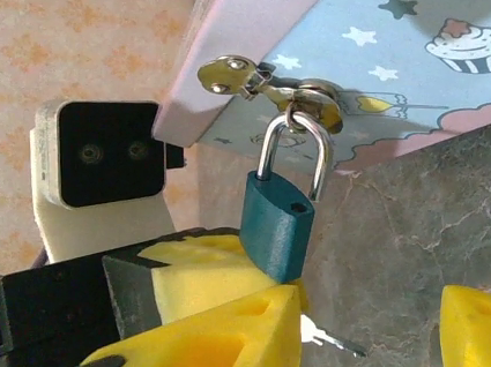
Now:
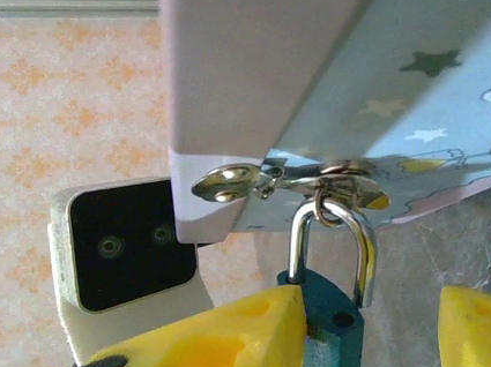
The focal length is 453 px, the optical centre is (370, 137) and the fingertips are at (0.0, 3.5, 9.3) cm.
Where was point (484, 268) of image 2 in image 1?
[438, 232]
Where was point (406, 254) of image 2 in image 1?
[366, 220]
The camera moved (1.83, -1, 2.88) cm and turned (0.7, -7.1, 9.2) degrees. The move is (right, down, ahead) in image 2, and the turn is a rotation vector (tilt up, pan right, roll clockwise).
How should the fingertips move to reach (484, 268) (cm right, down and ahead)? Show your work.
Match in image 1: (438, 232)
Lens distortion: small
Corrected for the turn = (438, 232) rotated by (-0.7, 7.1, -9.2) degrees = (512, 224)
Shift in y = 224 − 268 = -44 px
Pixels from centre = 224 − 137 = 87 px
Depth = (focal length × move down − pixels from centre × move ahead) ÷ shift = (453 × (-1) − 87 × 2.88) ÷ (-44) = (-453 − 250.56) ÷ (-44) = -703.56 ÷ (-44) = 16.0 cm
Right of the camera = (x − centre x) × depth ÷ focal length = (484 − 370) × 16.0 ÷ 453 = 4.0 cm
Down from the camera = (y − centre y) × depth ÷ focal length = (268 − 137) × 16.0 ÷ 453 = 4.6 cm
From the fingertips = (right, down, depth) − fingertips = (4.0, 4.6, 16.0) − (0.0, 3.5, 9.3) = (4.0, 1.1, 6.7) cm
Between the fingers? no
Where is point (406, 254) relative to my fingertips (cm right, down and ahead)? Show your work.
Match in image 1: (366, 220)
Lens distortion: small
Corrected for the turn = (366, 220) rotated by (-0.7, 7.1, -9.2) degrees = (436, 221)
Shift in y = 221 − 254 = -33 px
Pixels from centre = 221 − 137 = 84 px
Depth = (focal length × move down − pixels from centre × move ahead) ÷ shift = (453 × (-1) − 84 × 2.88) ÷ (-33) = (-453 − 241.92) ÷ (-33) = -694.92 ÷ (-33) = 21.1 cm
Right of the camera = (x − centre x) × depth ÷ focal length = (406 − 370) × 21.1 ÷ 453 = 1.7 cm
Down from the camera = (y − centre y) × depth ÷ focal length = (254 − 137) × 21.1 ÷ 453 = 5.4 cm
From the fingertips = (right, down, depth) − fingertips = (1.7, 5.4, 21.1) − (0.0, 3.5, 9.3) = (1.7, 1.9, 11.8) cm
Between the fingers? no
